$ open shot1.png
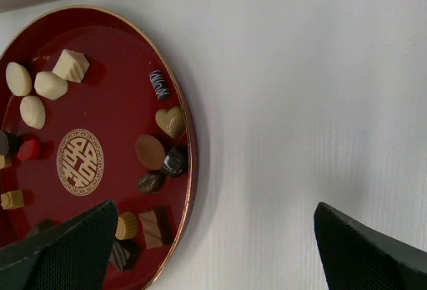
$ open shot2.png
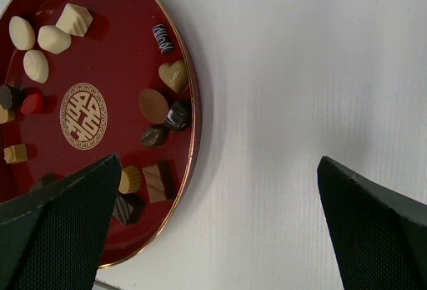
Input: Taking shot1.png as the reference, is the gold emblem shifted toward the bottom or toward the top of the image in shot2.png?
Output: Toward the top
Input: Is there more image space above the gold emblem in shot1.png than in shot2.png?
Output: Yes
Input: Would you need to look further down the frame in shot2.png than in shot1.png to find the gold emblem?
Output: No
